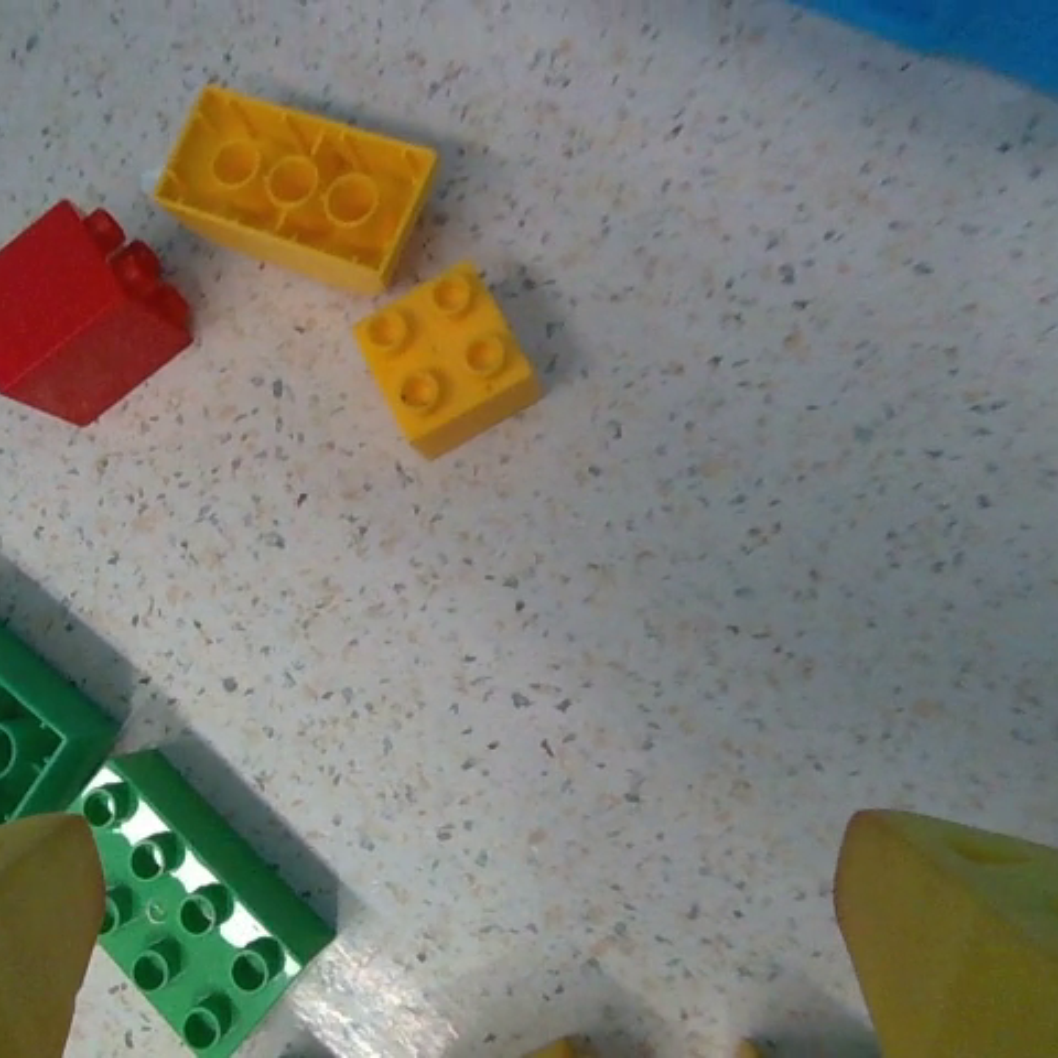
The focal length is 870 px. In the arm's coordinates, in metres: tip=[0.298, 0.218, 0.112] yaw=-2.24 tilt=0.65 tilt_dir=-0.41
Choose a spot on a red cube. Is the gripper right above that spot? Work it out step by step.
Red cube: pixel (69, 318)
Where the gripper would land: (552, 769)
Error right in the image ≈ -0.103 m
Error up in the image ≈ 0.102 m
Image right, in the arm's axes = (cos(yaw), sin(yaw)) = (cos(-2.24), sin(-2.24)) = (-0.620, -0.784)
Image up, in the arm's axes = (-sin(yaw), cos(yaw)) = (0.784, -0.620)
Move = error right * image right + error up * image up = -0.103 * (-0.620, -0.784) + 0.102 * (0.784, -0.620) = (0.144, 0.018) m
Target = tip + move = (0.298, 0.218) + (0.144, 0.018) = (0.442, 0.236) m
Distance to move = sqrt(0.144^2 + 0.018^2) = 0.145 m
Lined up (within 0.02 m)? 0.145 >= 0.02, so no
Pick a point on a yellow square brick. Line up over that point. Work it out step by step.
Yellow square brick: pixel (446, 362)
Where the gripper would land: (552, 769)
Error right in the image ≈ -0.018 m
Error up in the image ≈ 0.089 m
Image right, in the arm's axes = (cos(yaw), sin(yaw)) = (cos(-2.24), sin(-2.24)) = (-0.620, -0.784)
Image up, in the arm's axes = (-sin(yaw), cos(yaw)) = (0.784, -0.620)
Move = error right * image right + error up * image up = -0.018 * (-0.620, -0.784) + 0.089 * (0.784, -0.620) = (0.081, -0.041) m
Target = tip + move = (0.298, 0.218) + (0.081, -0.041) = (0.379, 0.177) m
Distance to move = sqrt(0.081^2 + (-0.041)^2) = 0.091 m
Lined up before the move (within 0.02 m)? 0.091 >= 0.02, so no
